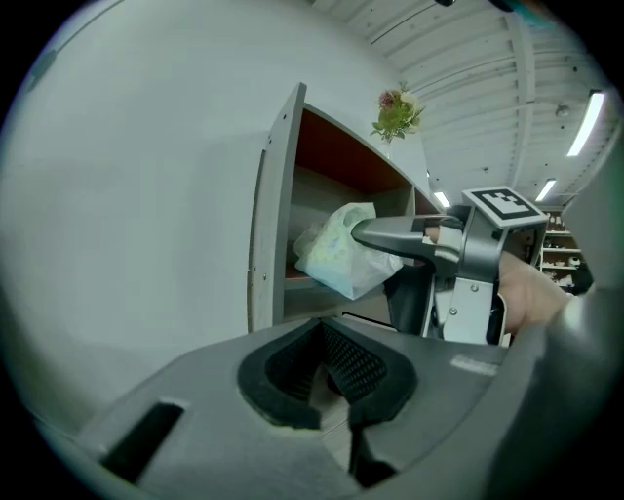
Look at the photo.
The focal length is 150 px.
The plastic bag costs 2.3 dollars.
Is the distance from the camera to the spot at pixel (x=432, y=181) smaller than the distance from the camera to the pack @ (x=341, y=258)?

no

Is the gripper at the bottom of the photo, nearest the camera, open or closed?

The nearest gripper looks open, with a gap between its black padded fingers.

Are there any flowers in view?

Yes, a small bunch.

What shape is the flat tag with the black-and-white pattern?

Square

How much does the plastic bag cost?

2.3 dollars

